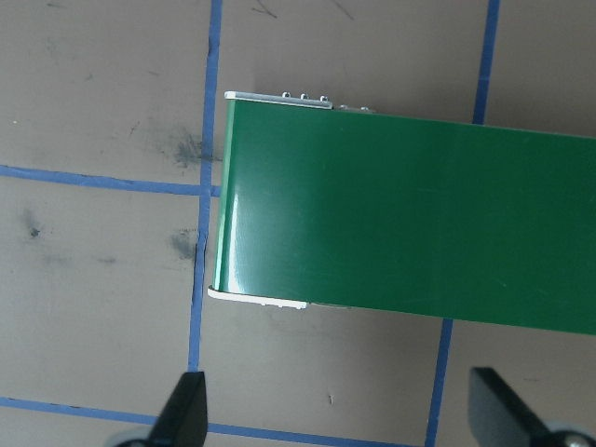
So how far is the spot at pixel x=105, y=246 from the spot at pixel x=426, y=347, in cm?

32.4 cm

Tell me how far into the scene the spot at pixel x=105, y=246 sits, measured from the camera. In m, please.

0.414 m

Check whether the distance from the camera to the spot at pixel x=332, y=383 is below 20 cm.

No

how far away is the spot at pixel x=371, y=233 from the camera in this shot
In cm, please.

33.1 cm

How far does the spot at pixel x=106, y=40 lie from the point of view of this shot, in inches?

15.3 in

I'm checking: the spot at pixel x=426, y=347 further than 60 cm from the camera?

No

